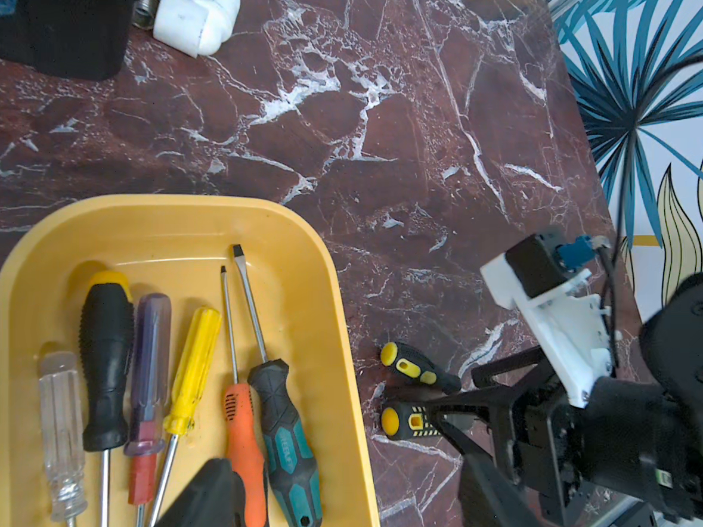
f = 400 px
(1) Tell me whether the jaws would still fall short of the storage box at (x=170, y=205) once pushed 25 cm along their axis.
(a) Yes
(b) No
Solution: b
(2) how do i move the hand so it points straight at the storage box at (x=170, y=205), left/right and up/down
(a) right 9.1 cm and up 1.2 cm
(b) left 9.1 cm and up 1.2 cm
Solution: b
